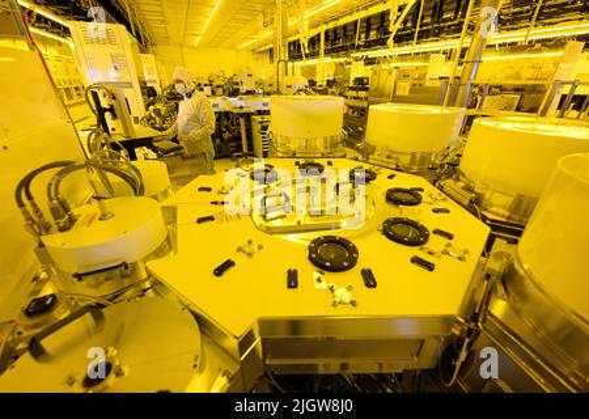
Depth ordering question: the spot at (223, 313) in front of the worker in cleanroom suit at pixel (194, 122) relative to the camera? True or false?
true
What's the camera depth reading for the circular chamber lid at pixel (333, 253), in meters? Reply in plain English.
The circular chamber lid at pixel (333, 253) sits 1.38 meters from the camera.
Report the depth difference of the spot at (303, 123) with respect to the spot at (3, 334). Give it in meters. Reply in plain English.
Taking the spot at (3, 334) as the reference, the spot at (303, 123) is farther away by 1.51 meters.
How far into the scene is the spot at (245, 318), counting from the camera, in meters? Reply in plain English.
The camera's distance to the spot at (245, 318) comes out to 1.10 meters.
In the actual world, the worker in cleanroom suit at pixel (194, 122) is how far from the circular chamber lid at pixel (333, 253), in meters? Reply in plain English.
The distance of the worker in cleanroom suit at pixel (194, 122) from the circular chamber lid at pixel (333, 253) is about 3.29 meters.
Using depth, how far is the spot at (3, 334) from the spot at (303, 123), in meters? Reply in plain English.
Taking depth into account, the spot at (3, 334) and the spot at (303, 123) are 2.20 meters apart.
